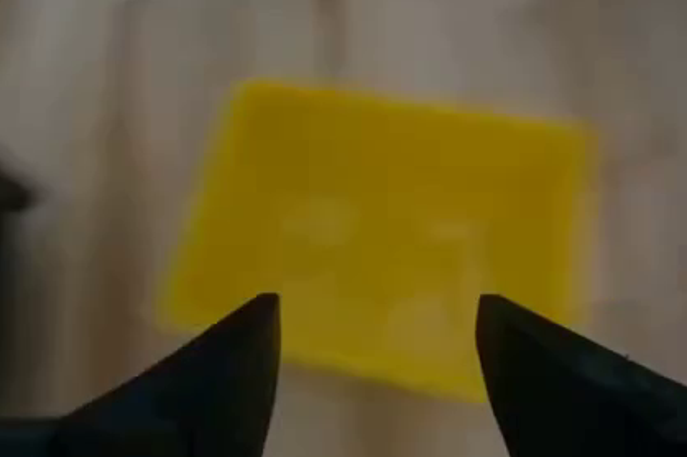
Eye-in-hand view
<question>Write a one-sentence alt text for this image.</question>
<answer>A blurry view from above of a yellow tray-like container on a wood-look surface, with two dark gripper fingers at the bottom.</answer>
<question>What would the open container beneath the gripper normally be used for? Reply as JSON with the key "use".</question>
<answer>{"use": "holding or sorting small items"}</answer>
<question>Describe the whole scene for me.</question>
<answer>Two dark gripper fingers reach in from the bottom corners, over a yellow, roughly rectangular tray or bin. It rests on a pale surface with brownish, wood-like streaks, and part of something dark shows at the left edge. The picture is dim and out of focus.</answer>
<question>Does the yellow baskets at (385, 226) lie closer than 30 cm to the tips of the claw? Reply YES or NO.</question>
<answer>YES</answer>
